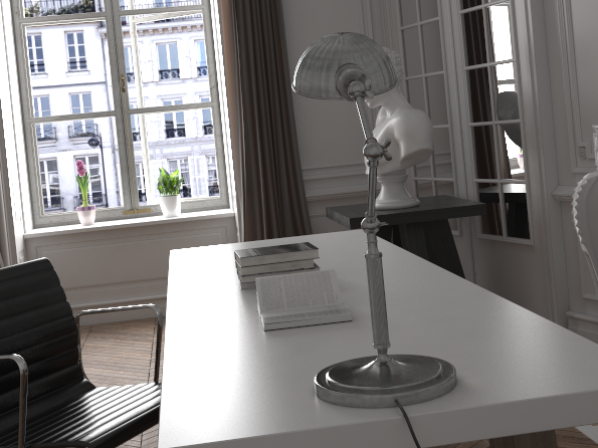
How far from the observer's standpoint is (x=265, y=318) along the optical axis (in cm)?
229

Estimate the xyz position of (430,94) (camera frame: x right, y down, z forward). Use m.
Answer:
(0.84, -0.82, 5.61)

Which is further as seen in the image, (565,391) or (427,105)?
(427,105)

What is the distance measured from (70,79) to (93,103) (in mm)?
345

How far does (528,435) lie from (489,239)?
336 centimetres

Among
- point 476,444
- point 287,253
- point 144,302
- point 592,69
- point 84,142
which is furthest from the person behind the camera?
point 84,142

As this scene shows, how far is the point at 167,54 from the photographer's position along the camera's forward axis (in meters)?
9.35

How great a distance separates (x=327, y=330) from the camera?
2207 mm

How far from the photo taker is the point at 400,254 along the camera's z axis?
10.8ft

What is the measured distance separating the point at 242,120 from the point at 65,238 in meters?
1.55

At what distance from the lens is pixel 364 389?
5.31 ft

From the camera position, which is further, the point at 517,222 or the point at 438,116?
the point at 438,116

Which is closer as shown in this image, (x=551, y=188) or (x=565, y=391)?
(x=565, y=391)

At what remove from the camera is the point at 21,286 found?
8.65ft

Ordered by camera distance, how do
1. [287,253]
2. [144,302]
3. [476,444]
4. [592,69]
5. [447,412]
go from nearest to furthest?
1. [447,412]
2. [287,253]
3. [476,444]
4. [592,69]
5. [144,302]

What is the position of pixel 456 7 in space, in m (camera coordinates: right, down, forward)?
(0.93, -1.28, 5.18)

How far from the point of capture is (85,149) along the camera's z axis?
30.5 ft

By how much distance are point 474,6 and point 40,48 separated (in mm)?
5529

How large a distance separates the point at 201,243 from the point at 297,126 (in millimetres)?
1118

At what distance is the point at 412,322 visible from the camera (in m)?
2.21

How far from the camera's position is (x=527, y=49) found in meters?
4.64

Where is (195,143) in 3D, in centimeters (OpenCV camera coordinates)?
(-111, -87, 947)

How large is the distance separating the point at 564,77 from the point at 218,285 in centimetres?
242
